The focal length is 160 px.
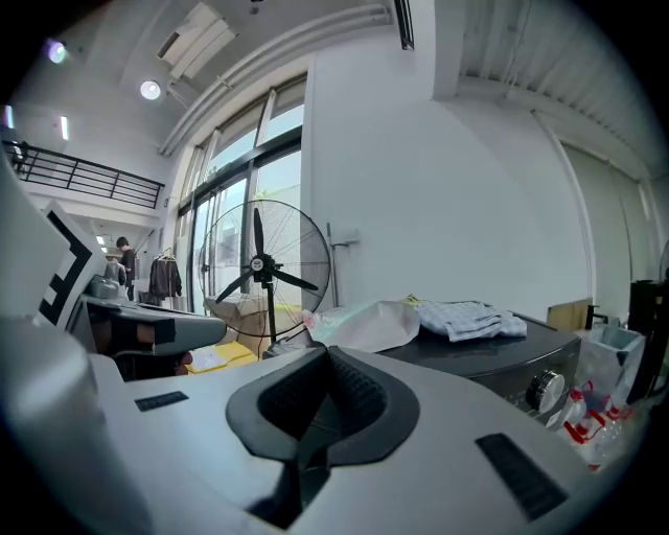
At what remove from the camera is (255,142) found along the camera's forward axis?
65.34 inches

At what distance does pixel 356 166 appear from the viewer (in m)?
0.945

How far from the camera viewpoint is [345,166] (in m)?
0.972

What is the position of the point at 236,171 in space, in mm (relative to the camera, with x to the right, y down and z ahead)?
(-1297, -1311, 1759)

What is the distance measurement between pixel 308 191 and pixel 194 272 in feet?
7.794

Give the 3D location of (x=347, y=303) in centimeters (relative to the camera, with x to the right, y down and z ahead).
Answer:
(9.1, 21.3, 93.6)

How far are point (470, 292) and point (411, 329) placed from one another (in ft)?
2.459

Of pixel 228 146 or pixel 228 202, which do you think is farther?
pixel 228 146

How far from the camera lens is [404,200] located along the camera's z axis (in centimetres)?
84.1

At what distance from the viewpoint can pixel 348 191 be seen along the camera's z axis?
0.960 m

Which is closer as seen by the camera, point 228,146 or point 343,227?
point 343,227

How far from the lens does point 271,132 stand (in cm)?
165.9

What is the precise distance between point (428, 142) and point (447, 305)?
1079mm

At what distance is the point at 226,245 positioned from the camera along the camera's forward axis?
5.796 feet

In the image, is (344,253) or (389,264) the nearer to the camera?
(389,264)

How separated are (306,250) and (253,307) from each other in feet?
2.171

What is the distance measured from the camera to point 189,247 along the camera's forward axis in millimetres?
2140

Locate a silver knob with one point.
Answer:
(544,389)
